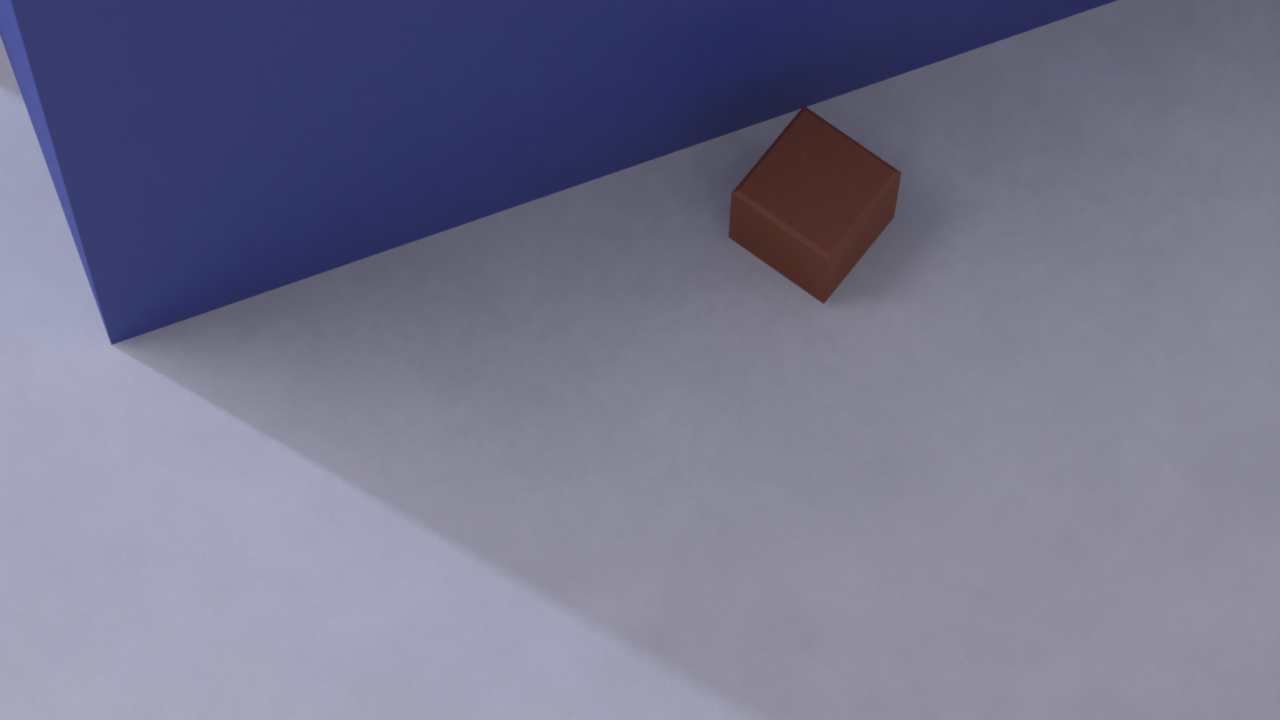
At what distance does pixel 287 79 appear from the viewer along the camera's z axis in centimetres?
103.8

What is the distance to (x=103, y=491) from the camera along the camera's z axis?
3.706ft

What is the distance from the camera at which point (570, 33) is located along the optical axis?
1.07 m

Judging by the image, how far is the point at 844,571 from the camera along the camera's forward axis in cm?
112.3

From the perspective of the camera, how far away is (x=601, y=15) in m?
1.07

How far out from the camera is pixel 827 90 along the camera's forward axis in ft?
3.83

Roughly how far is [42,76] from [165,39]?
0.03m

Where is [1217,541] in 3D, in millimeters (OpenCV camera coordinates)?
(155, 49, 1127)

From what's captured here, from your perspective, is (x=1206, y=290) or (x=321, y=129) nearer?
(x=321, y=129)

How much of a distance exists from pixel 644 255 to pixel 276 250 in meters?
0.10

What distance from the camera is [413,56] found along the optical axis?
105.2cm

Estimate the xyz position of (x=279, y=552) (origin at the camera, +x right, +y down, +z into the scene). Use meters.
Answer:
(-0.096, 0.052, 1.124)

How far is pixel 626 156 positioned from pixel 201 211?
13.1cm

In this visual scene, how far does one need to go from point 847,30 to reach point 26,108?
0.23m

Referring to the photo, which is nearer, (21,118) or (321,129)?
(321,129)

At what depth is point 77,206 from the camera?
105.9 centimetres

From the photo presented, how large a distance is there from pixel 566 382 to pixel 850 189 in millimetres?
94

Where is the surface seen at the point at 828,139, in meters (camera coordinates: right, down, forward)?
(0.051, -0.060, 1.134)

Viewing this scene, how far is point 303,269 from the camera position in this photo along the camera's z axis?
1147 mm

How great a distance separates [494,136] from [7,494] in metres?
0.16
